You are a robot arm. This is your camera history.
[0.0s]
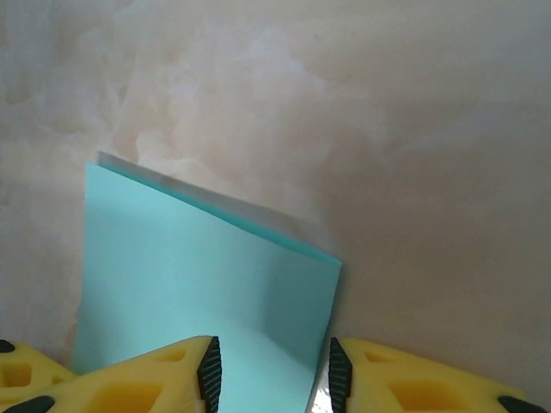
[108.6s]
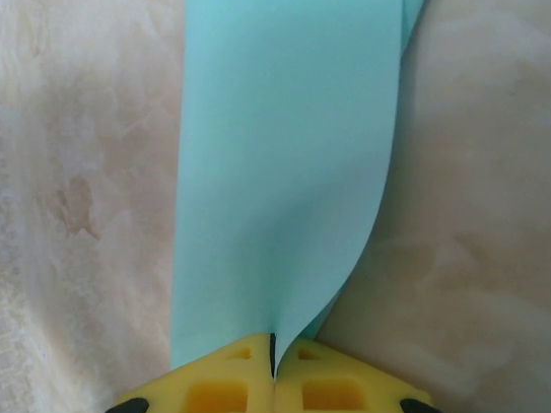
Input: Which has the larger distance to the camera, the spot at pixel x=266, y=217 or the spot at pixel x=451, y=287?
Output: The spot at pixel x=266, y=217.
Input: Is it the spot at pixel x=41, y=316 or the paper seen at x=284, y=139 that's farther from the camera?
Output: The spot at pixel x=41, y=316.
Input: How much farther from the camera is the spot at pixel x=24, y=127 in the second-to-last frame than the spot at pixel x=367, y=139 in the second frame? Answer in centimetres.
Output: 9.2 cm.
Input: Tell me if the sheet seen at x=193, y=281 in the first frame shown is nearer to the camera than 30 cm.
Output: Yes.
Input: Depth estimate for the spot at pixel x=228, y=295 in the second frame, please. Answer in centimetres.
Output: 10.1 cm.
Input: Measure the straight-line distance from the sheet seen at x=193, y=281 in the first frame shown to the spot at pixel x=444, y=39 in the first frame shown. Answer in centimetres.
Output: 8.9 cm.
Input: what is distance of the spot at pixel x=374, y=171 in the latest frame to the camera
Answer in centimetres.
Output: 7.0 cm.
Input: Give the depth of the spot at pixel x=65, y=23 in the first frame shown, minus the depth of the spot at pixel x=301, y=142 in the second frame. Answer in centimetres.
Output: 6.4 cm.
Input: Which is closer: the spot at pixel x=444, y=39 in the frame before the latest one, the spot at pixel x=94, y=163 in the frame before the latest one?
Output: The spot at pixel x=444, y=39 in the frame before the latest one.
